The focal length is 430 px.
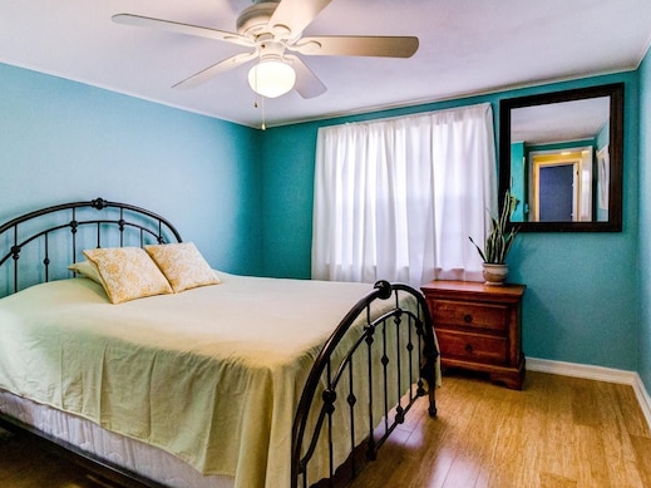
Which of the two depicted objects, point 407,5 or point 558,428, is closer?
point 407,5

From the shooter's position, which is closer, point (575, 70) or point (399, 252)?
point (575, 70)

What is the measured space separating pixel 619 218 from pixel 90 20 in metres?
3.77

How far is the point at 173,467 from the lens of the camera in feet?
5.59

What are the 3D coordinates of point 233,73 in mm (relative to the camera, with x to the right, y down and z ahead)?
(-670, -1243, 3053)

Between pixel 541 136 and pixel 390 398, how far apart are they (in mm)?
2566

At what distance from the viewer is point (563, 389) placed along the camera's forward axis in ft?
10.9

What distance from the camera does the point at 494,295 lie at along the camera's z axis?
330cm

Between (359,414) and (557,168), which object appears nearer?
(359,414)

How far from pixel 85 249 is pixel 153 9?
1873 mm

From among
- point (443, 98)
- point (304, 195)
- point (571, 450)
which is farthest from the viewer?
point (304, 195)

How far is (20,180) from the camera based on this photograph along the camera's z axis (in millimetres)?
2717

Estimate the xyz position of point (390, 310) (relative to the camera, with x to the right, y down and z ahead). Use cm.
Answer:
(35, 36, 235)

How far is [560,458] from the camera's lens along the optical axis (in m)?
2.40

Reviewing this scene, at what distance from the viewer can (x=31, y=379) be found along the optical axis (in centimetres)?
210

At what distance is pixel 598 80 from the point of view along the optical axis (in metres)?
3.37

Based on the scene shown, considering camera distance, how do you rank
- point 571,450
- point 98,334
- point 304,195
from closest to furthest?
point 98,334 < point 571,450 < point 304,195

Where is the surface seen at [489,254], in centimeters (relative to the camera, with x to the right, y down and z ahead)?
(135, 8, 365)

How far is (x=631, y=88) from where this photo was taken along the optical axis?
3.27 metres

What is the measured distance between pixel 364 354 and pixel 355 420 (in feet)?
0.96

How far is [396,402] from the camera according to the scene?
2362mm

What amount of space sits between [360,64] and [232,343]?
2154mm

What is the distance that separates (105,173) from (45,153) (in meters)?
0.47
